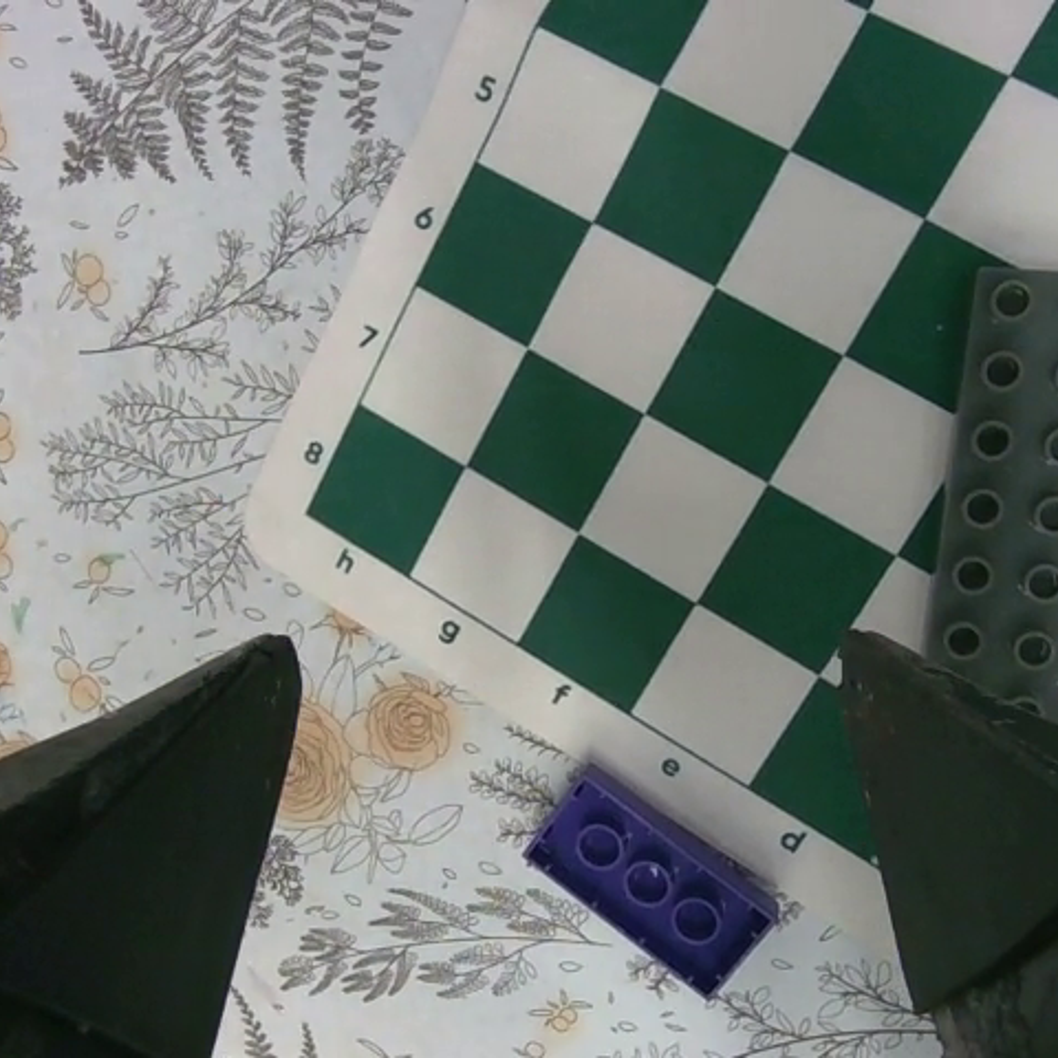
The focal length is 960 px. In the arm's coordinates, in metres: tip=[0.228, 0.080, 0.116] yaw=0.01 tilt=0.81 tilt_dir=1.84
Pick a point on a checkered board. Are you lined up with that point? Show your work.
Checkered board: at (605, 468)
Spot straight below the gripper: (677, 569)
Error right in the picture: about -0.020 m
Error up in the picture: about 0.027 m
Picture right, in the arm's axes = (cos(yaw), sin(yaw)) = (cos(0.01), sin(0.01)) = (1.000, 0.010)
Picture up, in the arm's axes = (-sin(yaw), cos(yaw)) = (-0.010, 1.000)
Move = error right * picture right + error up * picture up = -0.020 * (1.000, 0.010) + 0.027 * (-0.010, 1.000) = (-0.020, 0.027) m
New position = tip + move = (0.228, 0.080) + (-0.020, 0.027) = (0.208, 0.107) m
Length of the move = sqrt((-0.020)^2 + 0.027^2) = 0.034 m
Lined up (within 0.02 m)? 0.034 >= 0.02, so no
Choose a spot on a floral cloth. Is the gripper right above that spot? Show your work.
Floral cloth: at (7, 210)
Spot straight below the gripper: (677, 569)
Error right in the picture: about -0.213 m
Error up in the picture: about 0.108 m
Picture right, in the arm's axes = (cos(yaw), sin(yaw)) = (cos(0.01), sin(0.01)) = (1.000, 0.010)
Picture up, in the arm's axes = (-sin(yaw), cos(yaw)) = (-0.010, 1.000)
Move = error right * picture right + error up * picture up = -0.213 * (1.000, 0.010) + 0.108 * (-0.010, 1.000) = (-0.214, 0.106) m
New position = tip + move = (0.228, 0.080) + (-0.214, 0.106) = (0.014, 0.186) m
Length of the move = sqrt((-0.214)^2 + 0.106^2) = 0.239 m
Lined up (within 0.02 m)? 0.239 >= 0.02, so no
